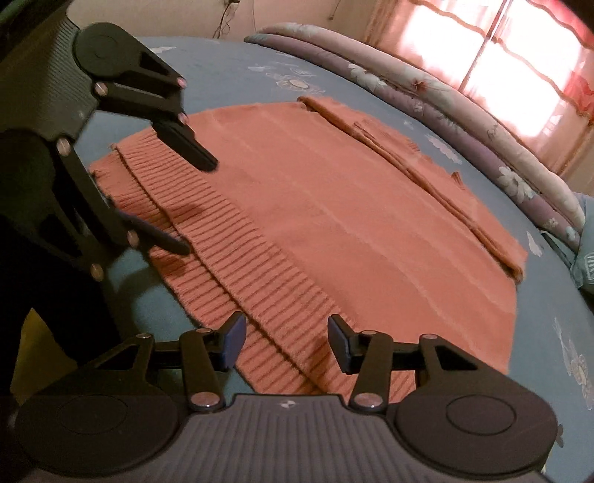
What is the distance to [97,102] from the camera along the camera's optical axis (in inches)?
3.93

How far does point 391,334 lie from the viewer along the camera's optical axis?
0.615ft

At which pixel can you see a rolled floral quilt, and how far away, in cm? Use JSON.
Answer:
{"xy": [426, 88], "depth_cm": 80.4}

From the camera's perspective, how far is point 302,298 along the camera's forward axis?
187mm

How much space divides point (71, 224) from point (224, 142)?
0.220 meters

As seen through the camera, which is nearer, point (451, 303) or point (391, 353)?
point (391, 353)

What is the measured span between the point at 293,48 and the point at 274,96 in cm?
85.7

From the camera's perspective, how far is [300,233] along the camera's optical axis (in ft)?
0.748

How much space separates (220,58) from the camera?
62.7 cm

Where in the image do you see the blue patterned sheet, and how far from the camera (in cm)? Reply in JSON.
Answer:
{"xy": [230, 67], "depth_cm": 57.4}

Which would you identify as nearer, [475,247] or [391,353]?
[391,353]

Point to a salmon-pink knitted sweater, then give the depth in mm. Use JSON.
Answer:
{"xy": [334, 207], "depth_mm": 267}

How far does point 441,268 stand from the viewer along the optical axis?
0.263 meters

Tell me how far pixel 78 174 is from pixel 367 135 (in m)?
0.440

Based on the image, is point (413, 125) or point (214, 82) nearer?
point (214, 82)

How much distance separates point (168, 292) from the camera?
16.5 cm

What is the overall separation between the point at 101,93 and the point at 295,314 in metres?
0.175

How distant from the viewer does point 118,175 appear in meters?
0.214

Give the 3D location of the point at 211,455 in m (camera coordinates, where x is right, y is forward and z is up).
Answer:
(-0.014, 0.039, -0.036)

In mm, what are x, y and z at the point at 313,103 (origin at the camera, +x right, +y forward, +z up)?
(48, 438, 271)
